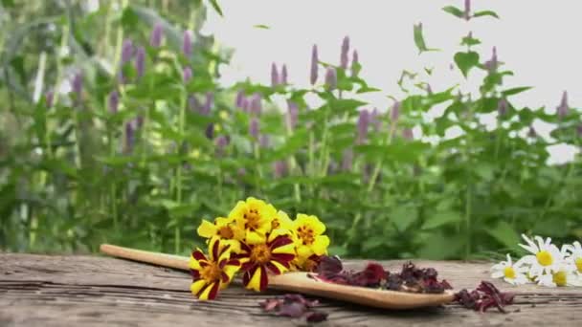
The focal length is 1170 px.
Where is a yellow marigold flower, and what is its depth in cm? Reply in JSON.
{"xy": [212, 270], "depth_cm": 75.3}
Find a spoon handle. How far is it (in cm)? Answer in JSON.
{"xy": [146, 256], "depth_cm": 91.6}
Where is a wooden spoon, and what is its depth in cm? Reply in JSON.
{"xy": [302, 284], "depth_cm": 75.1}
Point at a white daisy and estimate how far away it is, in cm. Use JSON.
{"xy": [541, 256], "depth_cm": 89.3}
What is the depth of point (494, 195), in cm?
122.8
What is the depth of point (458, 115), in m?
1.208
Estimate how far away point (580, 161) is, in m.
1.271
